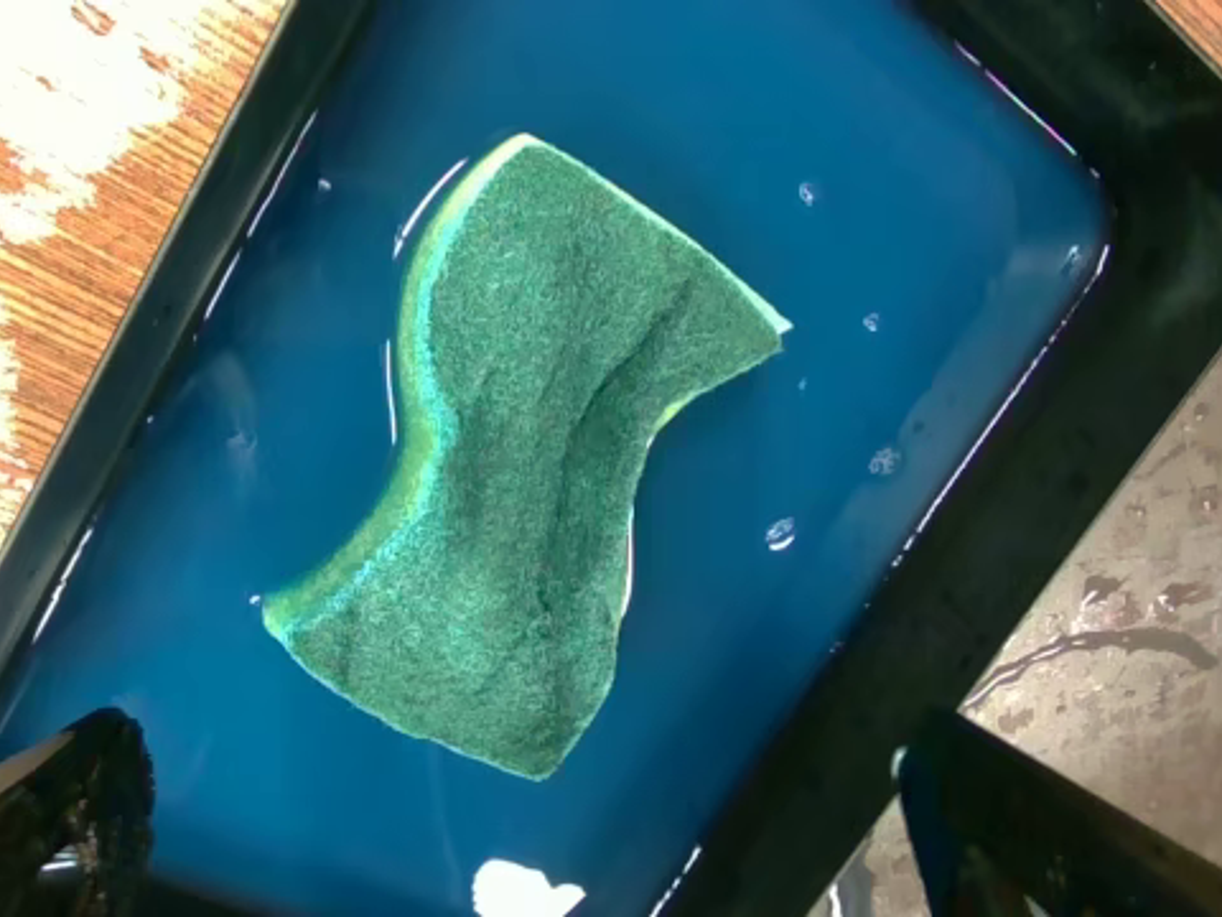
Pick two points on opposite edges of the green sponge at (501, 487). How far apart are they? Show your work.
Actual size ≈ 11.2 cm
Endpoints: (386, 719), (643, 207)
Apparent size = √((643 − 386)² + (719 − 207)²) = 573 px
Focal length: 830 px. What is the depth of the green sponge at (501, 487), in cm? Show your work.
Distance = focal length × actual size ÷ apparent size = 830 × 11.2 ÷ 573 = 16.2 cm
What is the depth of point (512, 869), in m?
0.217
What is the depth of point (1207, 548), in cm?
23.7
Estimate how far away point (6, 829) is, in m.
0.072
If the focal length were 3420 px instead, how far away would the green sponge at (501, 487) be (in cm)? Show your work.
Distance = focal length × actual size ÷ apparent size = 3420 × 11.2 ÷ 573 = 66.8 cm
